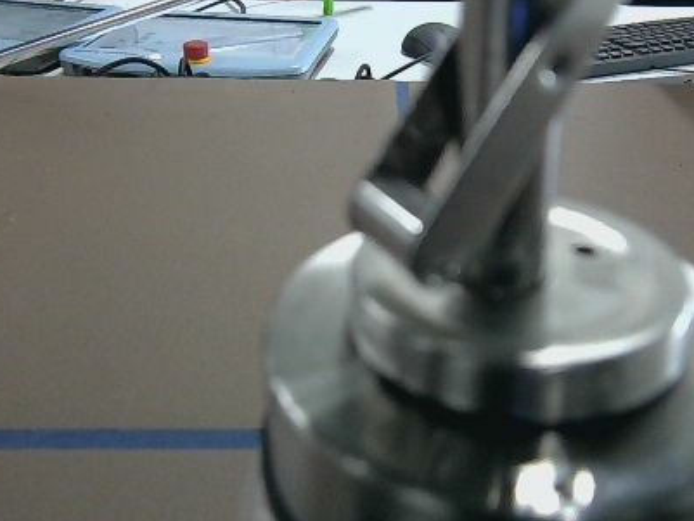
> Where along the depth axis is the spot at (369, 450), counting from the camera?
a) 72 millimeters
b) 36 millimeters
a
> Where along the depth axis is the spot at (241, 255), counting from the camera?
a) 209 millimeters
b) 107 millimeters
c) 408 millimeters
c
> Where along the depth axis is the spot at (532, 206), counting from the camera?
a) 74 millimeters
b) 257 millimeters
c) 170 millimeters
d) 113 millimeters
a
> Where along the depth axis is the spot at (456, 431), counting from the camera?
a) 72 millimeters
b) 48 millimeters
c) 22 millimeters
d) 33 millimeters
a
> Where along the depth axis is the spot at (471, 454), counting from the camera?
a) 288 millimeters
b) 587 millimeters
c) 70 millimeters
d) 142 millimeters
c
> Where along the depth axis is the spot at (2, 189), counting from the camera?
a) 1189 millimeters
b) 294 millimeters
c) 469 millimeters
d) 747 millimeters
c
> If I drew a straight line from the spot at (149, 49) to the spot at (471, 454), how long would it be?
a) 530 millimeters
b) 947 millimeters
b
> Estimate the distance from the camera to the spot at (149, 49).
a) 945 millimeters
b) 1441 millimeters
a
